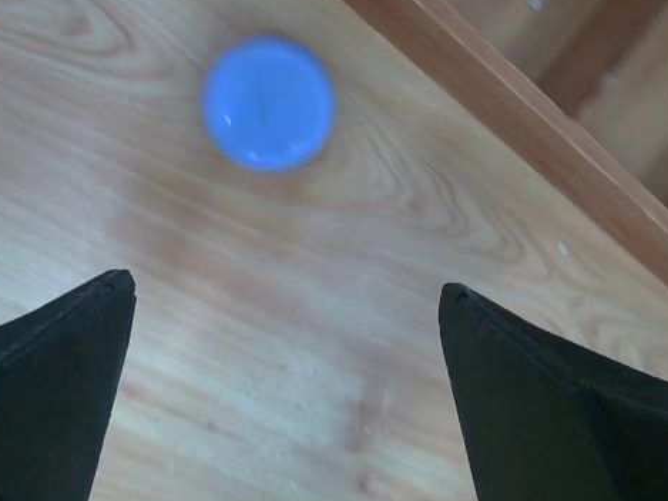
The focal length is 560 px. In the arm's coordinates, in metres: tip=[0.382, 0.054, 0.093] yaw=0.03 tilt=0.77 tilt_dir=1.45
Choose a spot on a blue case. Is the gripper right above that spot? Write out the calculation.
Blue case: pixel (267, 103)
Spot straight below the gripper: (257, 245)
Gap right in the image ≈ 0.001 m
Gap up in the image ≈ 0.055 m
Image right, in the arm's axes = (cos(yaw), sin(yaw)) = (cos(0.03), sin(0.03)) = (1.000, 0.030)
Image up, in the arm's axes = (-sin(yaw), cos(yaw)) = (-0.030, 1.000)
Move = gap right × image right + gap up × image up = 0.001 × (1.000, 0.030) + 0.055 × (-0.030, 1.000) = (-0.001, 0.055) m
Target = tip + move = (0.382, 0.054) + (-0.001, 0.055) = (0.381, 0.109) m
Distance to move = √((-0.001)² + 0.055²) = 0.055 m
Lined up (within 0.02 m)? 0.055 ≥ 0.02, so no
